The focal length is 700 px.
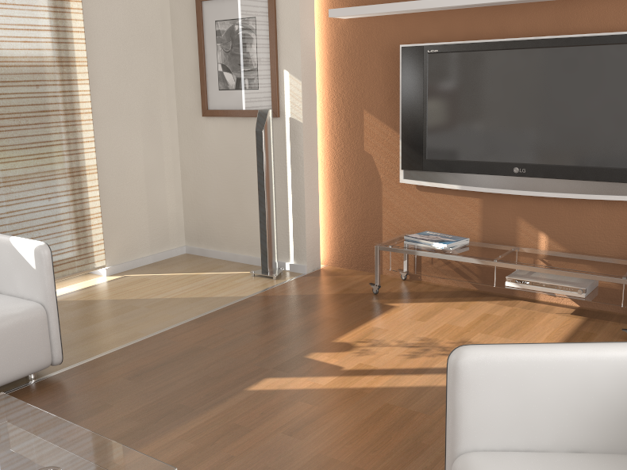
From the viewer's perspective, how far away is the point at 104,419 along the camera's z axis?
2.92 meters

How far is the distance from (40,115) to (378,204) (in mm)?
2311

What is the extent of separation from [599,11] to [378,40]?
54.3 inches

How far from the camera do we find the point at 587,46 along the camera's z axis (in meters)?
3.80

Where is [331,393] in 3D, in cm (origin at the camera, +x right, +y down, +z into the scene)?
(8, 70, 312)

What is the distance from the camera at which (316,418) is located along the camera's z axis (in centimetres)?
290

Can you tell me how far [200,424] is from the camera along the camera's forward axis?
2866 mm

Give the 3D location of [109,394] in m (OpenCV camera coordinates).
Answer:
(-0.92, 0.72, 3.16)

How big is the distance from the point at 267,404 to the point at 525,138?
2199 millimetres

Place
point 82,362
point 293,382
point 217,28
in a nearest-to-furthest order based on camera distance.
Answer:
point 293,382, point 82,362, point 217,28

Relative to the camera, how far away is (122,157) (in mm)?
5115

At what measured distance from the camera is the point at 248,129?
5097 millimetres

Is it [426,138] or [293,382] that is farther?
[426,138]

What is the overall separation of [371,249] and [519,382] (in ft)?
10.3

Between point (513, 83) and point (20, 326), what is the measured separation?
2.94 m

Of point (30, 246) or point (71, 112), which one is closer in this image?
point (30, 246)

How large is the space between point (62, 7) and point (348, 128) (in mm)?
2057

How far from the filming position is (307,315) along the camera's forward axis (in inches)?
164

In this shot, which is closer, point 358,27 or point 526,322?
point 526,322

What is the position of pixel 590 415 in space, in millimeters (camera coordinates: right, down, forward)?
(735, 480, 1884)

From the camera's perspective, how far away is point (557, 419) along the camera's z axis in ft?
6.19

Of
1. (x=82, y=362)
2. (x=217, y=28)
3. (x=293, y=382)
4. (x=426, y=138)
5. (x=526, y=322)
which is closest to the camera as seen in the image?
(x=293, y=382)

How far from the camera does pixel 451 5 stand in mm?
4095
